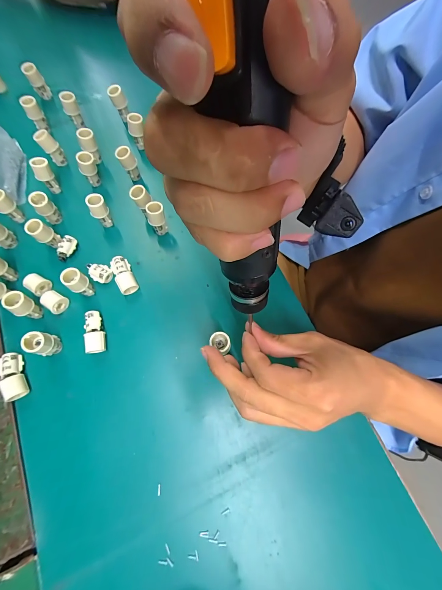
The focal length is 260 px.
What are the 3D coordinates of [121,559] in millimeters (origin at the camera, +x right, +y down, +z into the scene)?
(-82, 217, 213)

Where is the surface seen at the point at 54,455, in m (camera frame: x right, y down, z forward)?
(-0.153, 0.148, 0.239)

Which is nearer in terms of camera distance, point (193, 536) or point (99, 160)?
point (193, 536)

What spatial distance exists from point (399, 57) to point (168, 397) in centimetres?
35.1

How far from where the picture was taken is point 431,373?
0.233m

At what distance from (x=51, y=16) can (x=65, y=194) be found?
1.282ft

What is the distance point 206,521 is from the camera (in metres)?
0.224

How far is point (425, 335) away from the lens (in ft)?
0.820

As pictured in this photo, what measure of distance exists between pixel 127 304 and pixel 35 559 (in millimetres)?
226

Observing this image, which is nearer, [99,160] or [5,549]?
[5,549]

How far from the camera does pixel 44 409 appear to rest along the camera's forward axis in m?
0.252

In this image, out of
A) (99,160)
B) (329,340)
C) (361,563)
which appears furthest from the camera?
(99,160)

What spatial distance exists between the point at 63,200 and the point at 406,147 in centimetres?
38.4

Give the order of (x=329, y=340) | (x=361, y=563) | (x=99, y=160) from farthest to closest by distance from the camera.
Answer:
(x=99, y=160)
(x=361, y=563)
(x=329, y=340)

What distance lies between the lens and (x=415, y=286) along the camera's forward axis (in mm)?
253

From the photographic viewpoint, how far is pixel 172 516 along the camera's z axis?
22.3cm

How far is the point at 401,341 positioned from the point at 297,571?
0.752ft

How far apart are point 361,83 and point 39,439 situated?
0.449 meters

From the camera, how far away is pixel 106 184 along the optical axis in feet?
1.147

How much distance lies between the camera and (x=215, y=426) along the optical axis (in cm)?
25.0

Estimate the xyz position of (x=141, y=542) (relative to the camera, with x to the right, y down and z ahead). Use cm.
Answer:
(-6.6, 20.6, 21.7)

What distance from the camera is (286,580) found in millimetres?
214
